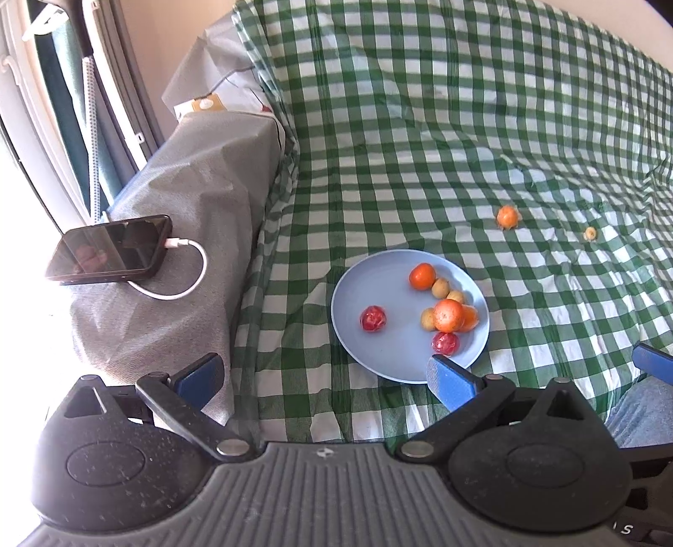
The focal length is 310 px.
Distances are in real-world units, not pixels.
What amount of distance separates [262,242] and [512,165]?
1.744ft

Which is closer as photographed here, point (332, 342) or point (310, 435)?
point (310, 435)

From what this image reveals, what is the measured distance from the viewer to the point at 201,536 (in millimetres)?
34

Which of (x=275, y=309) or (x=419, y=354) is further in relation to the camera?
(x=275, y=309)

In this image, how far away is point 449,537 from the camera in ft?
0.114

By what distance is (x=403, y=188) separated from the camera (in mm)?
561

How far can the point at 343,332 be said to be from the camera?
1.164 feet

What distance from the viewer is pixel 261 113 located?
0.503 m

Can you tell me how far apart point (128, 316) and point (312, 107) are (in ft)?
1.857

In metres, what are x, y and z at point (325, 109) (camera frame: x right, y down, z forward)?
(-0.003, -0.367, 0.603)

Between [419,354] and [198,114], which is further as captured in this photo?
[198,114]

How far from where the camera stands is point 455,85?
0.553 m

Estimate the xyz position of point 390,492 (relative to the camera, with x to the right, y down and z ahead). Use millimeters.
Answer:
(12, 39, 47)

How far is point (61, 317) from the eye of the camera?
21.0cm

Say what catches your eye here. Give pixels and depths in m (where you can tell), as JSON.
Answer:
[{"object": "light blue plate", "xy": [391, 358], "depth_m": 0.345}, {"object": "trouser leg", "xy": [644, 417]}, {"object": "black phone", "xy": [112, 248], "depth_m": 0.256}, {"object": "orange fruit", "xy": [507, 217], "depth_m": 0.465}, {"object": "small yellow fruit", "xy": [591, 232], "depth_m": 0.444}, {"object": "grey covered armrest", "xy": [189, 202], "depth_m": 0.327}]

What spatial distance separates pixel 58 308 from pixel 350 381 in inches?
12.48

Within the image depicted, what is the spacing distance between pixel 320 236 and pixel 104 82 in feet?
2.151

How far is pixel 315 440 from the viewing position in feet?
0.966
